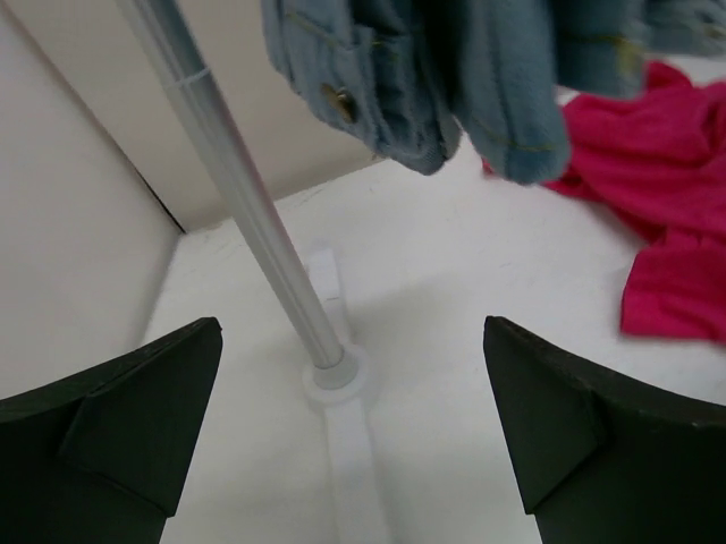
In this image, the depth of the spot at pixel column 607, row 112 is roughly 41.9 centimeters.
Between the spot at pixel column 525, row 194 and the spot at pixel column 619, row 294, the greater distance from the camera belongs to the spot at pixel column 525, row 194.
In camera coordinates, the spot at pixel column 256, row 83 has a depth of 56.3 centimeters.
